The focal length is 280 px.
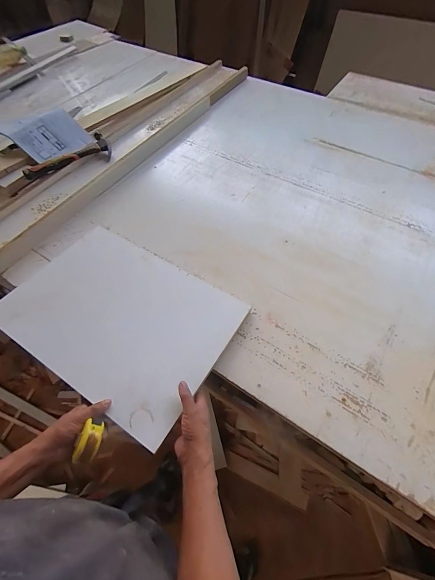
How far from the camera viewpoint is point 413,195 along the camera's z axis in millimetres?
816

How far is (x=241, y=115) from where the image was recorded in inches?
40.83

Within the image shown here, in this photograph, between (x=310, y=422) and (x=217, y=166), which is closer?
(x=310, y=422)

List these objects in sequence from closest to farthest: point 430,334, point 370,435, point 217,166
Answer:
1. point 370,435
2. point 430,334
3. point 217,166

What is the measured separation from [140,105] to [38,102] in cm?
44.7

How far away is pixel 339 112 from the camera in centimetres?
105.4

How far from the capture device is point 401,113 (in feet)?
3.610

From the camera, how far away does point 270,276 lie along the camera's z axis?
696 mm

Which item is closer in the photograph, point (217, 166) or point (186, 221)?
point (186, 221)

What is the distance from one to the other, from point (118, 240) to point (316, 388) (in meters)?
0.606

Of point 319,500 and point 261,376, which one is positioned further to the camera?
point 319,500

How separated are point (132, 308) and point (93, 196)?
0.372m

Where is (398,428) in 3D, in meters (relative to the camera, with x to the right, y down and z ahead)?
(0.333, 0.254, 0.508)

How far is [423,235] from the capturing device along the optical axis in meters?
0.743

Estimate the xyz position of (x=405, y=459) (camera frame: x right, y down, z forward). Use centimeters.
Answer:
(32.8, 29.6, 48.5)

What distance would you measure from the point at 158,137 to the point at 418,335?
3.164ft

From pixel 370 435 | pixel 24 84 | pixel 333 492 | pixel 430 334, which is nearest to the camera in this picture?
pixel 370 435

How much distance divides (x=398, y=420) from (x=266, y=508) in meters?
0.834

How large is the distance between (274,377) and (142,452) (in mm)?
901

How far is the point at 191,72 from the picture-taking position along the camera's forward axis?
1.204 m

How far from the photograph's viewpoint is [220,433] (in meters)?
1.183

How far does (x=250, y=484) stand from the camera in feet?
3.630

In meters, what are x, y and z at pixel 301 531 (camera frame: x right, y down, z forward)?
(0.311, 0.894, 1.027)
